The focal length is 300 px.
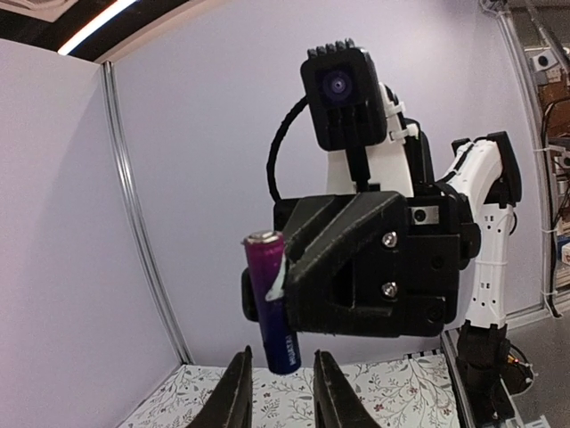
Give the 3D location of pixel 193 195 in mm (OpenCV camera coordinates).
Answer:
(-224, -36, 745)

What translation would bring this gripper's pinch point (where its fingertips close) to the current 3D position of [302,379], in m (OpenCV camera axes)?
(0.045, 0.334, 0.524)

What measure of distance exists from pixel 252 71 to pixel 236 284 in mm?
521

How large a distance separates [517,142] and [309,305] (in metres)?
0.687

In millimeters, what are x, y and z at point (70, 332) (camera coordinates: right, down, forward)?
(-464, 268, 518)

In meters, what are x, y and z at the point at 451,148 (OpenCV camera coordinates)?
(0.354, -0.128, 0.562)

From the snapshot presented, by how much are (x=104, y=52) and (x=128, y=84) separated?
2178 millimetres

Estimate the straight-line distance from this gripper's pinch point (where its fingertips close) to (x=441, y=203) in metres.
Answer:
0.104

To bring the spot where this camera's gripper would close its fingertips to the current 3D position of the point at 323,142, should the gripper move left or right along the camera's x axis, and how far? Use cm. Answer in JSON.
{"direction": "right", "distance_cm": 2.0}

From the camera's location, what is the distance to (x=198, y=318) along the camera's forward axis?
80.4cm

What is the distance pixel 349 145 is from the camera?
14.3cm

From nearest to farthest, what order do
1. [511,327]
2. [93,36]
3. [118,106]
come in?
[511,327], [118,106], [93,36]

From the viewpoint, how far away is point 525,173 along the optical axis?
51.6 centimetres

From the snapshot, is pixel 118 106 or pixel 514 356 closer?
pixel 514 356

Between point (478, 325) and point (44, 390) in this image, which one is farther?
point (44, 390)

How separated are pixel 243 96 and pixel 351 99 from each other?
587 mm

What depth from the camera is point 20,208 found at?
46.7 centimetres

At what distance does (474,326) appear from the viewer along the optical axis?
0.389 m

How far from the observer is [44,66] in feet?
1.772

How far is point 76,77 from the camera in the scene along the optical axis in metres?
0.644

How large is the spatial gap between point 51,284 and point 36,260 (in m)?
0.061

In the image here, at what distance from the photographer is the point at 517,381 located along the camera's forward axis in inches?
14.77

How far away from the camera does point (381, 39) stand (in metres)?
0.563

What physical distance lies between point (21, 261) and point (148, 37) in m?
2.263

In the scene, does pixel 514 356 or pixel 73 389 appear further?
pixel 73 389

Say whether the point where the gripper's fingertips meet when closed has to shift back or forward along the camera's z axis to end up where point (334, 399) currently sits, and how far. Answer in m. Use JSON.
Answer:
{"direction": "back", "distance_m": 0.030}

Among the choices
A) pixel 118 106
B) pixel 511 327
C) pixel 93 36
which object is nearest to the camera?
pixel 511 327
